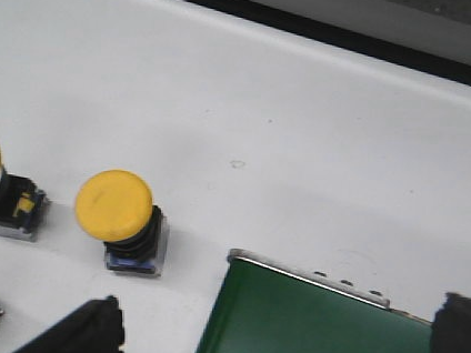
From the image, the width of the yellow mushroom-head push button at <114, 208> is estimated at 3.0cm.
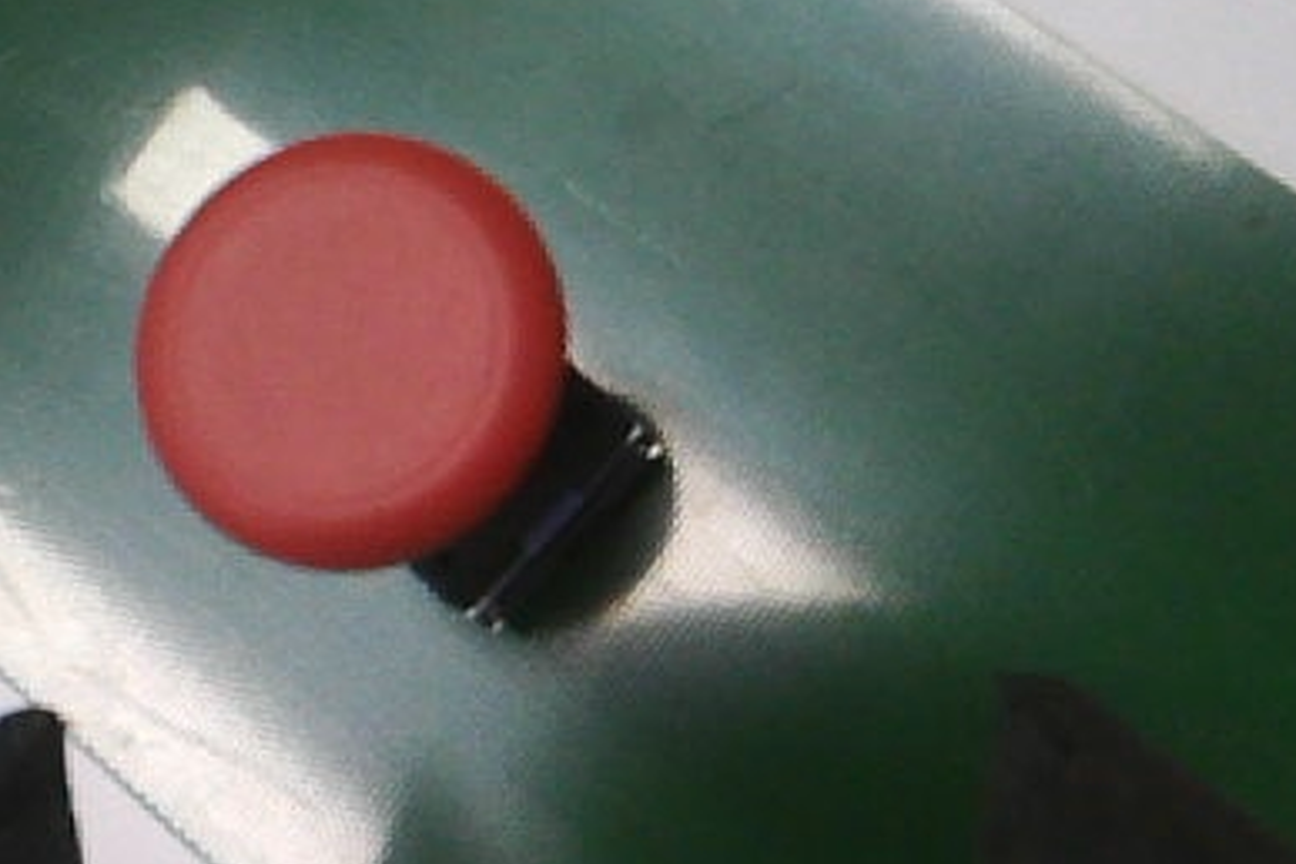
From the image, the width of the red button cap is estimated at 3.3cm.
